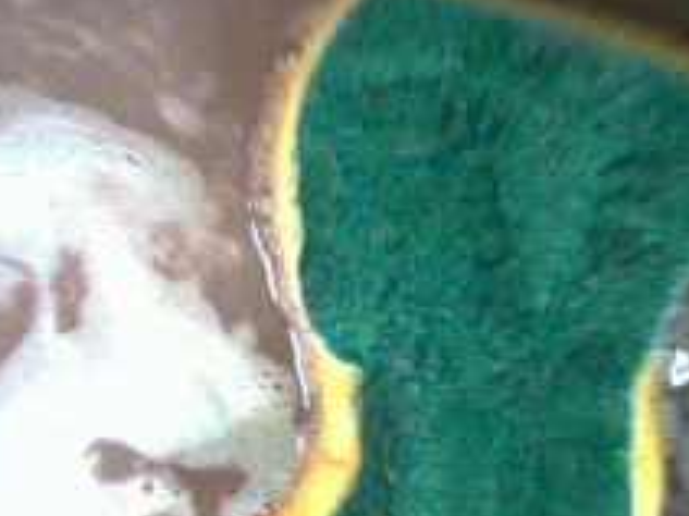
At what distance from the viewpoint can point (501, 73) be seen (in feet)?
0.452

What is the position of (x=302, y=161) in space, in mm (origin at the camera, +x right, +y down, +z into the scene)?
(-5, -13, 144)

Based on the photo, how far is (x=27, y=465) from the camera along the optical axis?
193mm

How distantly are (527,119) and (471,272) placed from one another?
0.023 meters

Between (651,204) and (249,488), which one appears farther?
(249,488)

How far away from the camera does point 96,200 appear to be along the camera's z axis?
178mm

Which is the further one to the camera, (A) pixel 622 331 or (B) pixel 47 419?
(B) pixel 47 419

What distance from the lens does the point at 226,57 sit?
0.553 ft

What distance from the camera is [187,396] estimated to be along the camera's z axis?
0.614ft

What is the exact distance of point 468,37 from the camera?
0.137 m

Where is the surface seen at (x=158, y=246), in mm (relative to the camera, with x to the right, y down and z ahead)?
(-29, -2, 179)

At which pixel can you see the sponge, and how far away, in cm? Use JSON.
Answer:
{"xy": [494, 406], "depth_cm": 15.3}

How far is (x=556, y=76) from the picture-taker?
137mm

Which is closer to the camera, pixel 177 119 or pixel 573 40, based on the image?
pixel 573 40

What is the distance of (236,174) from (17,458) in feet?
0.212

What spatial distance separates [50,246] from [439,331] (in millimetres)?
69

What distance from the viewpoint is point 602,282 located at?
14.6cm
